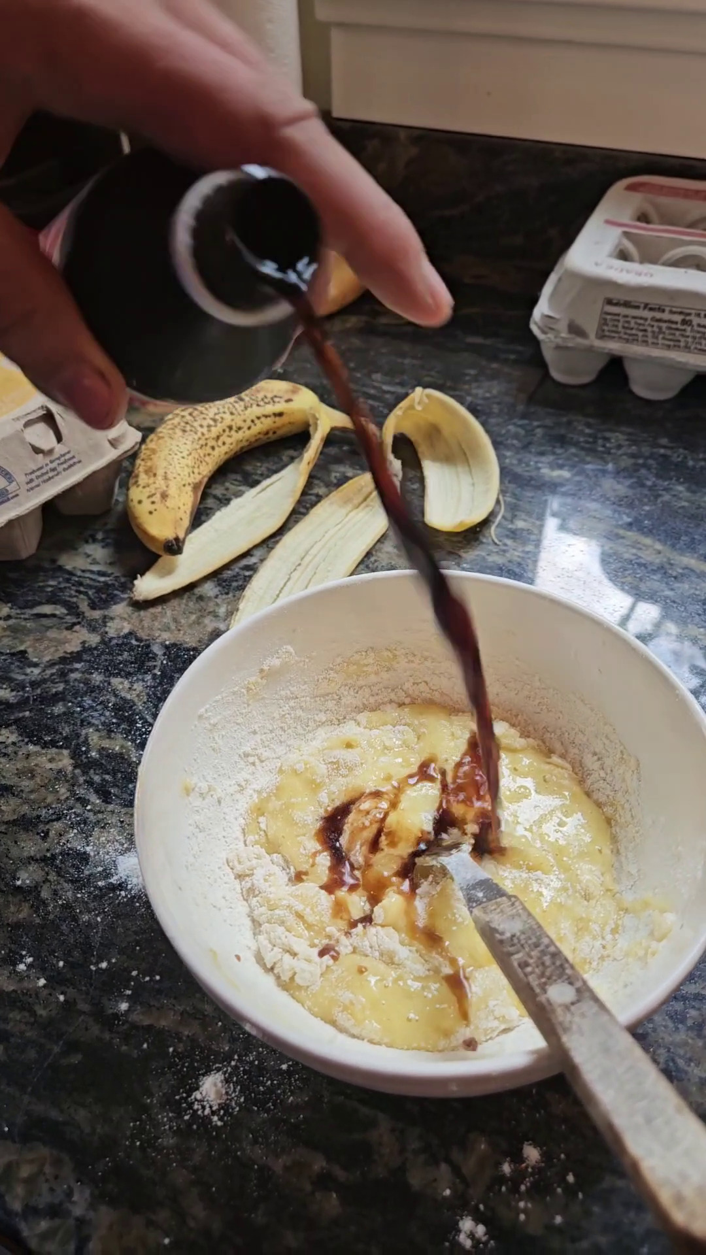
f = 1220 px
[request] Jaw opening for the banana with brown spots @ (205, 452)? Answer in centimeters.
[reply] Something like 4.0 centimeters.
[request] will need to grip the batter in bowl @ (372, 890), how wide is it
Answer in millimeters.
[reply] Just about 169 millimeters.
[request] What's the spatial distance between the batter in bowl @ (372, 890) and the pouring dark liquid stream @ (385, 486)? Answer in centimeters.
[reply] About 16.3 centimeters, straight-line.
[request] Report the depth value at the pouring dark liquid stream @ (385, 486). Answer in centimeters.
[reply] The depth is 44.3 centimeters.
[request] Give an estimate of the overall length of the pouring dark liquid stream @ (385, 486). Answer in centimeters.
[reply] About 24.2 centimeters, I think.
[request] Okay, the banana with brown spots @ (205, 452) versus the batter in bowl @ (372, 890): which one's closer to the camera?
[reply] That would be the batter in bowl.
